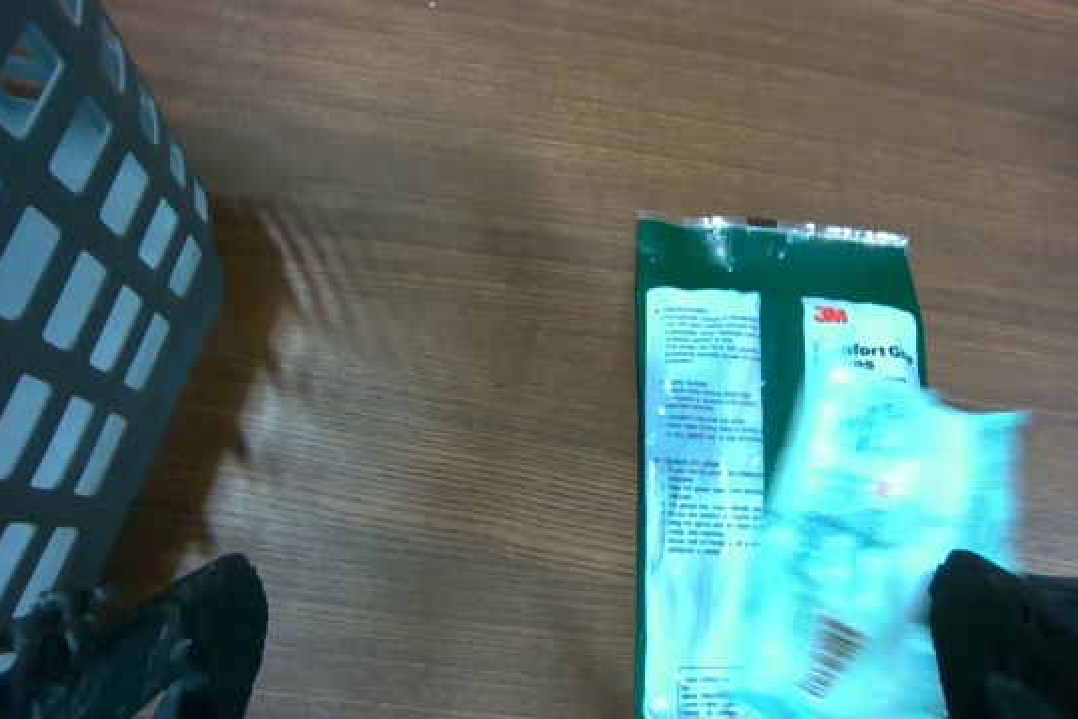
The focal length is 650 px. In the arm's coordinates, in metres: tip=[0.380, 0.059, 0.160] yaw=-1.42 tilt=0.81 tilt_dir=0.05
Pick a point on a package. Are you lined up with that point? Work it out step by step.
Package: pixel (775, 300)
Where the gripper would land if it went straight down: (556, 595)
Error right in the image ~ 0.095 m
Error up in the image ~ 0.126 m
Image right, in the arm's axes = (cos(yaw), sin(yaw)) = (cos(-1.42), sin(-1.42)) = (0.150, -0.989)
Image up, in the arm's axes = (-sin(yaw), cos(yaw)) = (0.989, 0.150)
Move = error right * image right + error up * image up = 0.095 * (0.150, -0.989) + 0.126 * (0.989, 0.150) = (0.139, -0.075) m
Target = tip + move = (0.380, 0.059) + (0.139, -0.075) = (0.519, -0.016) m
Length of the move = sqrt(0.139**2 + (-0.075)**2) = 0.158 m
Lined up (within 0.02 m)? 0.158 >= 0.02, so no
